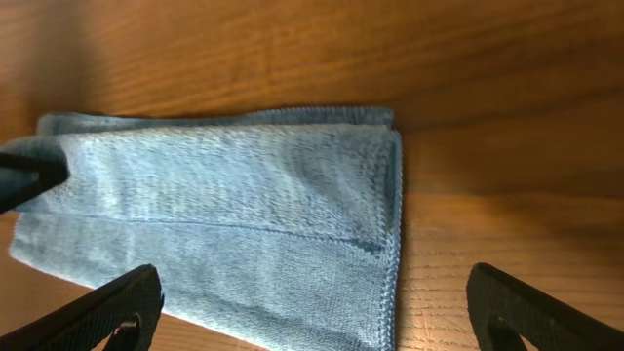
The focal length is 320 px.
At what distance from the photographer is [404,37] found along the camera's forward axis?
144 millimetres

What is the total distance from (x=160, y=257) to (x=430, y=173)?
16.7cm

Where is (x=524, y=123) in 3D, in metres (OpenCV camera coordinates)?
(0.085, -0.020, 0.124)

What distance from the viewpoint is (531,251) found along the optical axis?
12.3cm

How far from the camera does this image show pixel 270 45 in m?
0.174

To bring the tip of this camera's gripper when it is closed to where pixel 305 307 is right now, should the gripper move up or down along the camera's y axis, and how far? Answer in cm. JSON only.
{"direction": "down", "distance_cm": 3.2}

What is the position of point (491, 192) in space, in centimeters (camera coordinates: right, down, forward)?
(7.5, 0.8, 12.9)

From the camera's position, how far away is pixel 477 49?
13.1 centimetres

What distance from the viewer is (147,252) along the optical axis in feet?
0.663

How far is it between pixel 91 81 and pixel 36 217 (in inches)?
4.67

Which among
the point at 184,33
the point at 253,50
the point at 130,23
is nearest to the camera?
the point at 253,50

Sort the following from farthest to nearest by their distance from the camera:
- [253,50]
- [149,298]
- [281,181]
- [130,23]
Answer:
1. [130,23]
2. [253,50]
3. [281,181]
4. [149,298]

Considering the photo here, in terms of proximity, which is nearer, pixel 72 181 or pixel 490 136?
pixel 490 136

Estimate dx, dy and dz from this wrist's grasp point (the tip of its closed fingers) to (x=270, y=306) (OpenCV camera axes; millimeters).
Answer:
(-20, 35, 71)

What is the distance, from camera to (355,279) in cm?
14.6

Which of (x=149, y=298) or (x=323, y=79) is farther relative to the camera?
(x=323, y=79)

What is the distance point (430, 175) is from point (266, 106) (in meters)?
0.093

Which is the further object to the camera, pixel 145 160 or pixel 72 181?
pixel 72 181

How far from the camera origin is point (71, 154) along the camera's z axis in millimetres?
221

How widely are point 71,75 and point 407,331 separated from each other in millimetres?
304

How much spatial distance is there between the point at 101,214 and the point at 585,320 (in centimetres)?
25.4

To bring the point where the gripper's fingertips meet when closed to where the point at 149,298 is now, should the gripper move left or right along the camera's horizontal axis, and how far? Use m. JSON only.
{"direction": "left", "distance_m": 0.046}

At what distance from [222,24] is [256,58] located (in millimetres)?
34

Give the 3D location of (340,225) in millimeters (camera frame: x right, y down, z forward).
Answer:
(15, 24, 147)

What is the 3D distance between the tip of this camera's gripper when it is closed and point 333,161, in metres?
0.065

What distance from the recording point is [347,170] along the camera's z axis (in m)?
0.143

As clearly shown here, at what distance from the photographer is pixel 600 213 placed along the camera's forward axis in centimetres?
11.4
